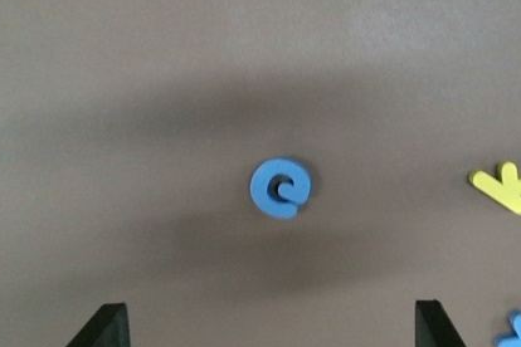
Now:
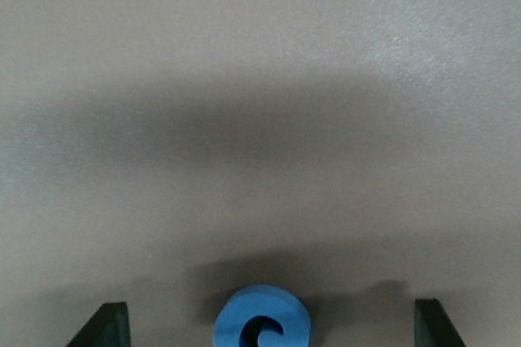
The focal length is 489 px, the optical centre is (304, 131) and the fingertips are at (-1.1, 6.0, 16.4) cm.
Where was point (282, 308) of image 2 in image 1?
[293, 169]
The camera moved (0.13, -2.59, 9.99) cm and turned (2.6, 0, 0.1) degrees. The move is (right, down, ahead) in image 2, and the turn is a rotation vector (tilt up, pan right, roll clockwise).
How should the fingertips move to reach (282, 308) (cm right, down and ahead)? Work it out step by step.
Match in image 1: (293, 169)
Lens distortion: small
Corrected for the turn = (293, 169) rotated by (-2.6, 0, -0.1) degrees = (293, 191)
Shift in y = 191 - 308 = -117 px
Pixels from centre = 191 - 131 = 60 px
Depth = (focal length · move down - pixels from centre · move ahead) / shift = (489 · (-2.59) - 60 · 9.99) / (-117) = (-1266.51 - 599.4) / (-117) = -1865.91 / (-117) = 15.9 cm
Right of the camera = (x - centre x) · depth / focal length = (282 - 304) · 15.9 / 489 = -0.7 cm
Down from the camera = (y - centre y) · depth / focal length = (308 - 131) · 15.9 / 489 = 5.8 cm
Offset = (right, down, depth) - fingertips = (-0.7, 5.8, 15.9) - (-1.1, 6.0, 16.4) = (0.4, -0.2, -0.5) cm
Between the fingers? yes
